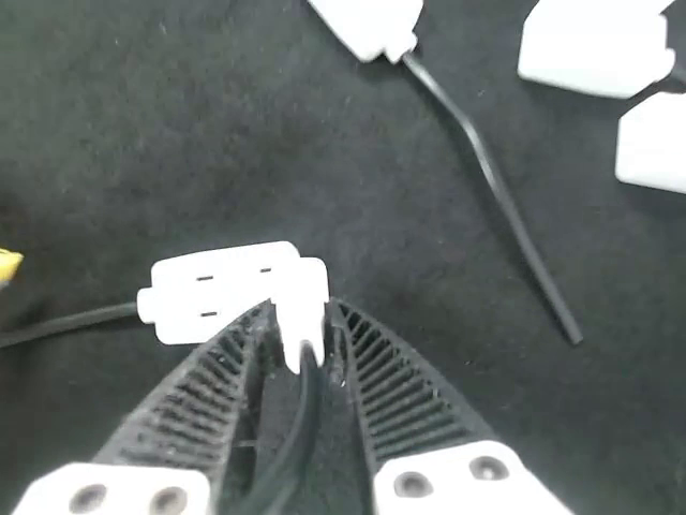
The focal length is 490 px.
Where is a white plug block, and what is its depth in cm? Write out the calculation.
Pixel: (651, 149)
Opposite edges: (650, 98), (650, 187)
Size in the image = 187 - 98 = 89 px
Actual size ~ 3.4 cm
Distance from the camera = focal length * actual size / size in the image = 490 * 3.4 / 89 = 18.7 cm
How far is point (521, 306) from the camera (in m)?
0.18
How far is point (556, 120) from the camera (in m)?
0.20
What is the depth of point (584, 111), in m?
0.20
